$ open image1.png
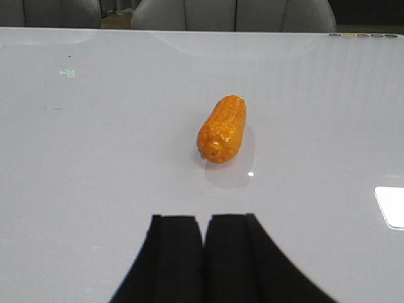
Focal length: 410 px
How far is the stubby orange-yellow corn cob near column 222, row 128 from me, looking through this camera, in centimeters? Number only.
42.5
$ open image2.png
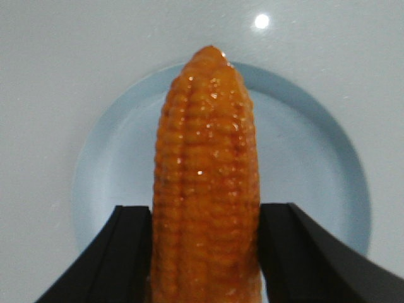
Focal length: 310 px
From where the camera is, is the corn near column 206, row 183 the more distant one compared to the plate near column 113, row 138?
No
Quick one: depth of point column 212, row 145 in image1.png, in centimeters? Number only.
41.8
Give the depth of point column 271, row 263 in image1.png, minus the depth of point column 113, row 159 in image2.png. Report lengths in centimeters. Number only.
-12.7
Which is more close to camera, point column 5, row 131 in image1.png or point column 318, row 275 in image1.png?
point column 318, row 275 in image1.png
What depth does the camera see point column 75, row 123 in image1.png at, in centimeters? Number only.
52.2
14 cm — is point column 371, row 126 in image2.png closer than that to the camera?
No
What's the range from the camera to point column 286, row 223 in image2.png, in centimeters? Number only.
10.3
